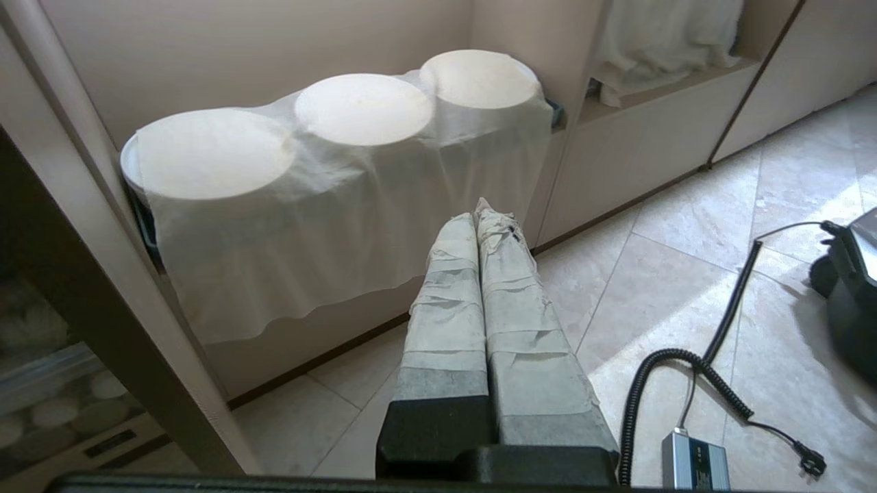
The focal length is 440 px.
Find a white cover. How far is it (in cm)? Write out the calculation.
Pixel: (355, 129)
Edge pixels: (294, 110), (434, 110)
Size in pixels = 434 - 294 = 140 px
Physical size ≈ 25.0 cm
Depth = focal length · physical size / size in pixels = 440 · 25.0 / 140 = 78.6 cm
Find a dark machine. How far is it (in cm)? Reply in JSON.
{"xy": [849, 288], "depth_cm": 104.5}
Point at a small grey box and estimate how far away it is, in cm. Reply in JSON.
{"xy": [692, 465], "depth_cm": 80.9}
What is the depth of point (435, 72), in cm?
90.6
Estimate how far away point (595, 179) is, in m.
1.171
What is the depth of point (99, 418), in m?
0.753
